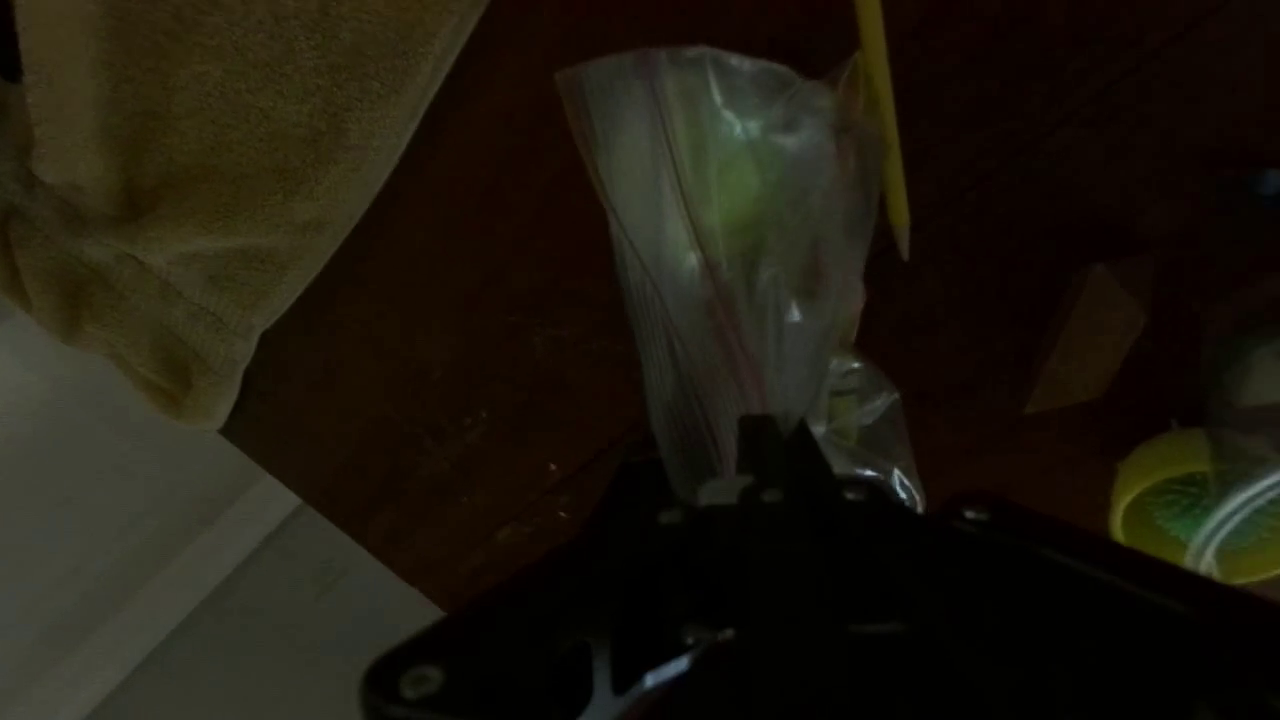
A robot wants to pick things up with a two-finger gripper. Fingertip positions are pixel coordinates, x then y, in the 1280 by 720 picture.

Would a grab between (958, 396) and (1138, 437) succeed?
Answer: No

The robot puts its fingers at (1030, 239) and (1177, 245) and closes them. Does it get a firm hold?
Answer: No

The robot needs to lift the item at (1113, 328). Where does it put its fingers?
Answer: [[1017, 321], [1152, 353]]

